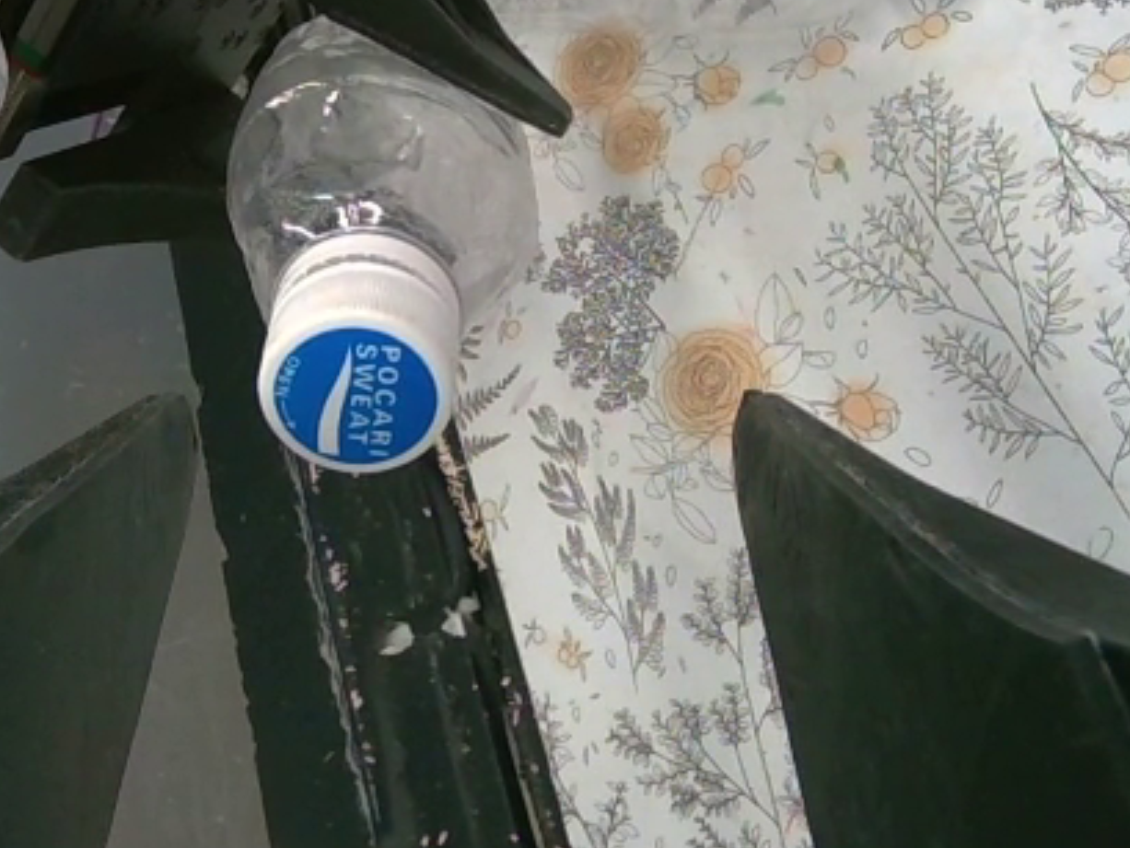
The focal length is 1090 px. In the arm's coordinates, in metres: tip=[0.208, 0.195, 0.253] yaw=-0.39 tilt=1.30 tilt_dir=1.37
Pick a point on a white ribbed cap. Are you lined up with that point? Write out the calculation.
White ribbed cap: pixel (366, 319)
Going straight down, the gripper lands at: (906, 570)
Gap right in the picture: about -0.012 m
Gap up in the picture: about 0.014 m
Picture right, in the arm's axes = (cos(yaw), sin(yaw)) = (cos(-0.39), sin(-0.39)) = (0.925, -0.380)
Picture up, in the arm's axes = (-sin(yaw), cos(yaw)) = (0.380, 0.925)
Move = gap right * picture right + gap up * picture up = -0.012 * (0.925, -0.380) + 0.014 * (0.380, 0.925) = (-0.006, 0.018) m
Target = tip + move = (0.208, 0.195) + (-0.006, 0.018) = (0.202, 0.213) m
Distance to move = sqrt((-0.006)^2 + 0.018^2) = 0.019 m
Lined up (within 0.02 m)? 0.019 < 0.02, so yes
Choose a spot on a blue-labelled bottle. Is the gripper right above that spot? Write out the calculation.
Blue-labelled bottle: pixel (382, 208)
Going straight down, the gripper lands at: (906, 570)
Gap right in the picture: about -0.026 m
Gap up in the picture: about 0.043 m
Picture right, in the arm's axes = (cos(yaw), sin(yaw)) = (cos(-0.39), sin(-0.39)) = (0.925, -0.380)
Picture up, in the arm's axes = (-sin(yaw), cos(yaw)) = (0.380, 0.925)
Move = gap right * picture right + gap up * picture up = -0.026 * (0.925, -0.380) + 0.043 * (0.380, 0.925) = (-0.008, 0.050) m
Target = tip + move = (0.208, 0.195) + (-0.008, 0.050) = (0.200, 0.245) m
Distance to move = sqrt((-0.008)^2 + 0.050^2) = 0.051 m
Lined up (within 0.02 m)? 0.051 >= 0.02, so no
